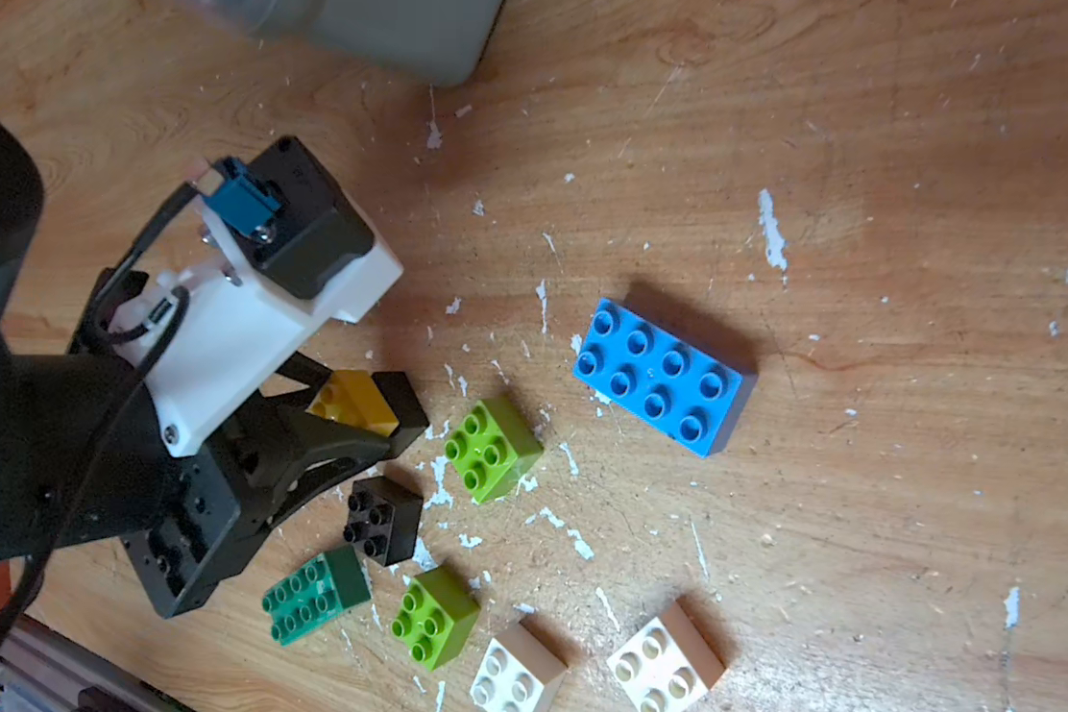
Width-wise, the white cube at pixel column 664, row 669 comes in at 3.7 cm.
